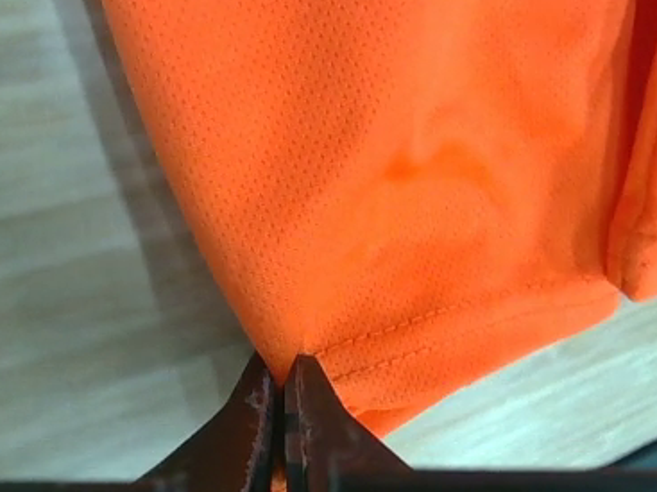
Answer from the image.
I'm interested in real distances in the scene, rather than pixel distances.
Point (x=385, y=312) and point (x=246, y=374): distance? about 4.0 cm
What's the range from the camera to point (x=385, y=312)? about 15.7 cm
From the camera's point of view, is point (x=491, y=47) or point (x=158, y=70) farther away? point (x=491, y=47)
